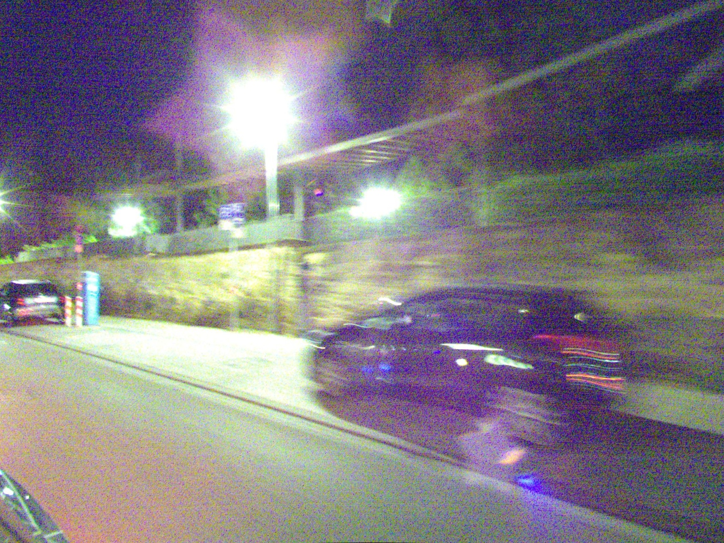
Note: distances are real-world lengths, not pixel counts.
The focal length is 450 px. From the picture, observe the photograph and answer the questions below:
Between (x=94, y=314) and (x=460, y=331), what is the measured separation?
48.4ft

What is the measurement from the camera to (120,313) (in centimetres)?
1845

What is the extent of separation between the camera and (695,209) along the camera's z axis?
6.51 meters

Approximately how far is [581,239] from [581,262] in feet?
1.26

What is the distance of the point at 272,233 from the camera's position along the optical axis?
14.6 m

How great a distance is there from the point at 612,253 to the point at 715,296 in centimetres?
148

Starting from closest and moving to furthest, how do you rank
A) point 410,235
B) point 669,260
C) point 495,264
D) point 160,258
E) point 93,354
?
1. point 669,260
2. point 495,264
3. point 93,354
4. point 410,235
5. point 160,258

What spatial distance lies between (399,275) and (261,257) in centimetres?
514

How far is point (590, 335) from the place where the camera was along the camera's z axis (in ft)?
12.9

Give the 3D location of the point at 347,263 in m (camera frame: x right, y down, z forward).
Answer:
(-0.36, -0.19, 11.16)

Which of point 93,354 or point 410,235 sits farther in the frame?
point 410,235

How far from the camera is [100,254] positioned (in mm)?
22092

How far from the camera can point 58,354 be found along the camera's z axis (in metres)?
10.1

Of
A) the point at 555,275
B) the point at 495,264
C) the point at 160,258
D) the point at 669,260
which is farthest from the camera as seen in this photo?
the point at 160,258

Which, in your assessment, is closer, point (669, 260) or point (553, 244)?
point (669, 260)

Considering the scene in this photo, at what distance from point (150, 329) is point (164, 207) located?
21.1 metres

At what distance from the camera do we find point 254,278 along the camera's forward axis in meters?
13.6

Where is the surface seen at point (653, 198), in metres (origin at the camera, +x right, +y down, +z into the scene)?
(5.31, -1.29, 8.06)

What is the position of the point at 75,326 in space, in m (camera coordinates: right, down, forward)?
(-9.82, 1.84, 15.82)

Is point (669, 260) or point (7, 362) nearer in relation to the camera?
point (669, 260)

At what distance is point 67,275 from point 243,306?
43.3 feet

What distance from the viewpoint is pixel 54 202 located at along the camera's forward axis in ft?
129

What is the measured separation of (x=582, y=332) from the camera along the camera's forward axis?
13.0ft
